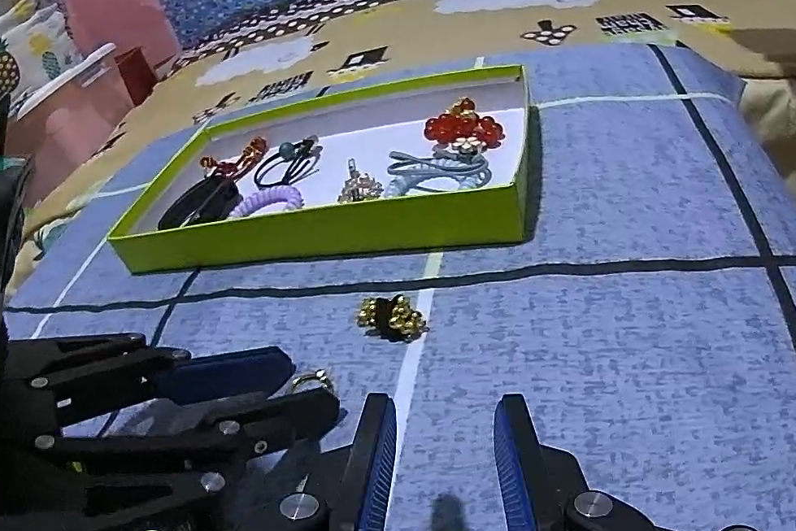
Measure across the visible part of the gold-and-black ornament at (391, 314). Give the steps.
Actual size ≈ 3.0 cm
Opposite edges: (361, 301), (424, 330)
Apparent size = √((424 − 361)² + (330 − 301)²) = 69 px
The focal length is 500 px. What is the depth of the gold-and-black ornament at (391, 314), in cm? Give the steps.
Depth = focal length × actual size ÷ apparent size = 500 × 3.0 ÷ 69 = 21.7 cm
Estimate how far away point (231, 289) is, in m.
0.262
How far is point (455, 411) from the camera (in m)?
0.178
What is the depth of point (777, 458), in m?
0.131
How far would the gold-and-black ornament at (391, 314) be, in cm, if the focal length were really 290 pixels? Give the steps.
Depth = focal length × actual size ÷ apparent size = 290 × 3.0 ÷ 69 = 12.6 cm
